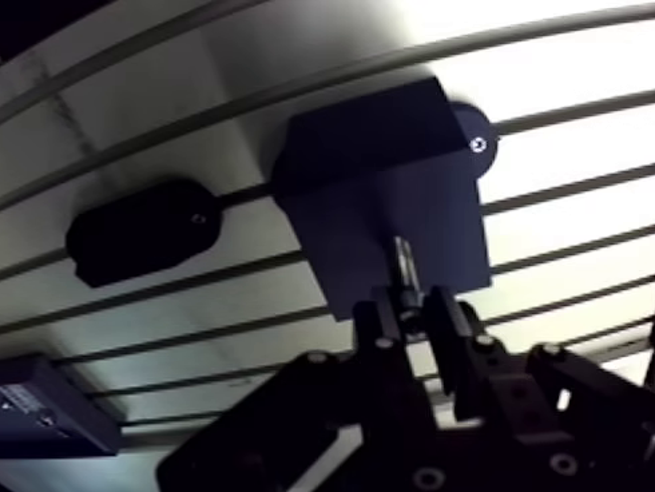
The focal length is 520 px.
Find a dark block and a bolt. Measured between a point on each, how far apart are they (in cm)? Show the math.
Dark block: pixel (378, 174), depth: about 18.7 cm
Bolt: pixel (403, 264), depth: about 19.4 cm
Difference in the image plane: about 3.4 cm
Depth difference = 19.4 - 18.7 = 0.7 cm
Straight-line distance = sqrt(difference in the image plane^2 + depth difference^2) = sqrt(3.4^2 + 0.7^2) = 3.5 cm
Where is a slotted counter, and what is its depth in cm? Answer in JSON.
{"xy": [558, 82], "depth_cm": 22.8}
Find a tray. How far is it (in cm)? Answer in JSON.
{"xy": [16, 404], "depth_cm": 42.7}
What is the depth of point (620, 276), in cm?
31.7
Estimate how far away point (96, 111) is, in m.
0.240
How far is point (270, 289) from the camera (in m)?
0.326
